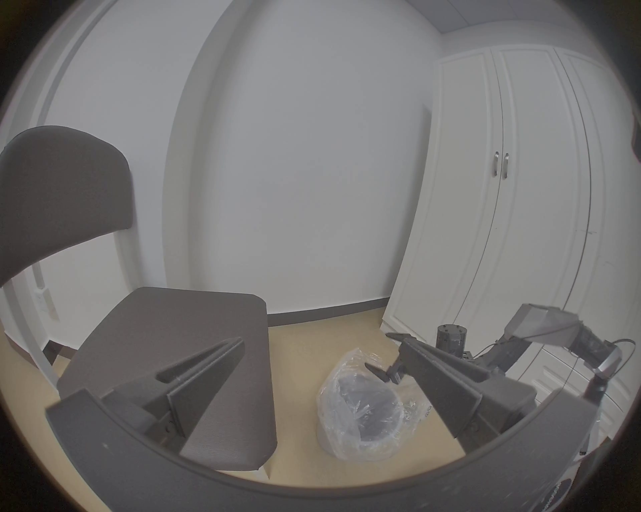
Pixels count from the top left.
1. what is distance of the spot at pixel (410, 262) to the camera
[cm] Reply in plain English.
Looks like 87.9 centimetres.
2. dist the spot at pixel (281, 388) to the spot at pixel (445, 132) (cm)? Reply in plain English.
~141.7 centimetres
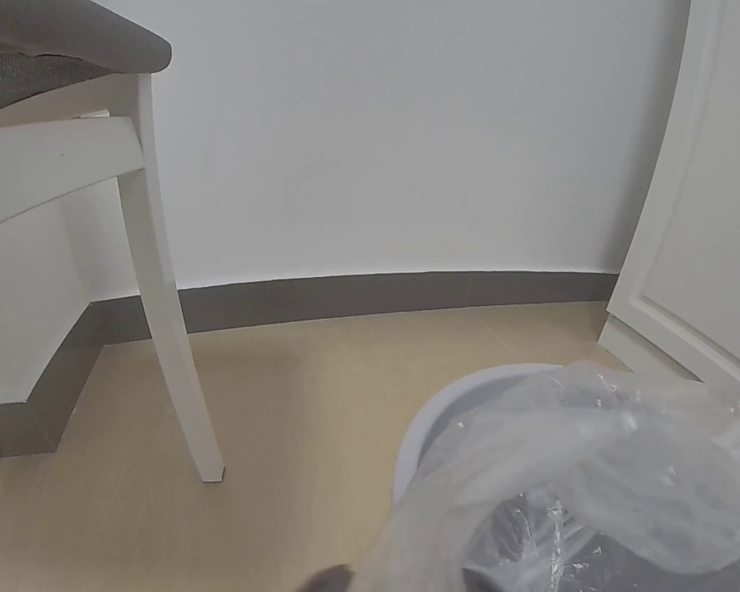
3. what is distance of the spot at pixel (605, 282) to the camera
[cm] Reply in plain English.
Looks like 99.2 centimetres.
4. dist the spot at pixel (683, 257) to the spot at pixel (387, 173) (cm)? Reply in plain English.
~57.7 centimetres
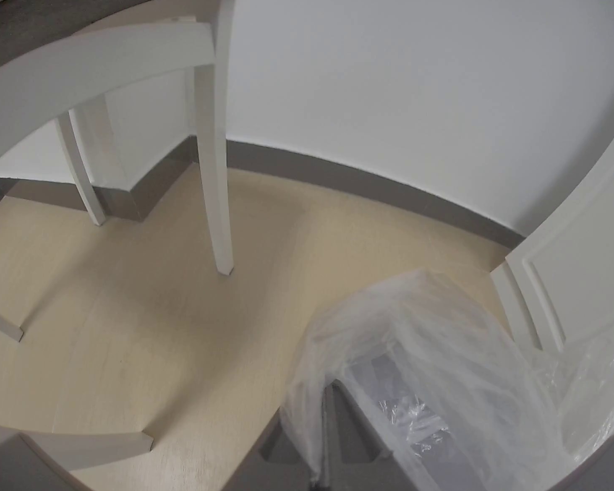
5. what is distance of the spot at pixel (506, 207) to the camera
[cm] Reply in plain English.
Looks like 64.1 centimetres.
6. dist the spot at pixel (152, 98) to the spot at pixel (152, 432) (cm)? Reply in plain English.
~62.6 centimetres
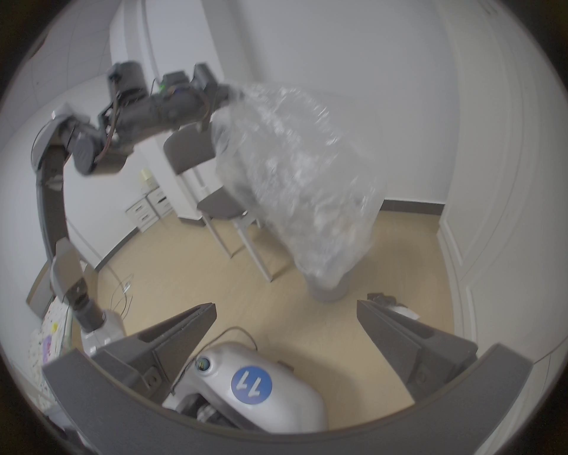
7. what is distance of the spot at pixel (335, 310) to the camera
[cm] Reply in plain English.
Looks like 56.9 centimetres.
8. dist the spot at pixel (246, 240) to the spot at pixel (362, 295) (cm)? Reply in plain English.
~54.2 centimetres
